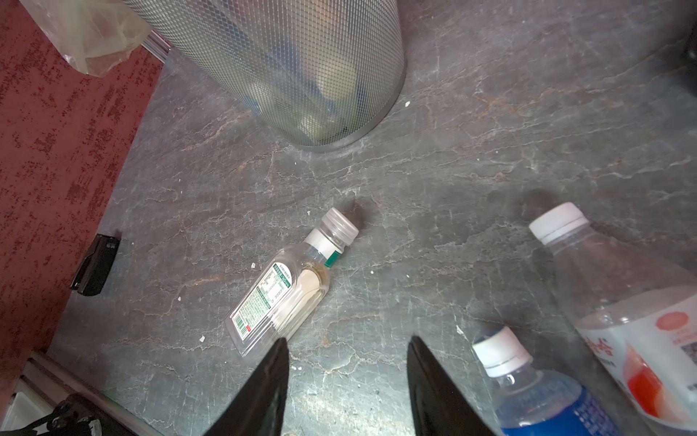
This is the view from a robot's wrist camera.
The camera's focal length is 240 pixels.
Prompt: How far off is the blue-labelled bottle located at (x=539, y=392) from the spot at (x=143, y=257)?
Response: Looks like 56.0 centimeters.

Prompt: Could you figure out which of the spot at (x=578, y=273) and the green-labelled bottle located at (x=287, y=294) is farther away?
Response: The green-labelled bottle located at (x=287, y=294) is the farther one.

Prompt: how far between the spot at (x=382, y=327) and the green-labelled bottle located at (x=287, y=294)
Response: Estimated: 10.0 centimeters.

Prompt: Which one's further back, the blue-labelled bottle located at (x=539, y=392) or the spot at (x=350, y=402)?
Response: The farther one is the spot at (x=350, y=402).

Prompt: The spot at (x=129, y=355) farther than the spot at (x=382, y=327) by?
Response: Something like 13.3 centimeters.

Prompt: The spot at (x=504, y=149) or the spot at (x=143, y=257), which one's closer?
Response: It's the spot at (x=504, y=149).

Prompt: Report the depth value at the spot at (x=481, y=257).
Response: The spot at (x=481, y=257) sits about 23.0 centimeters away.

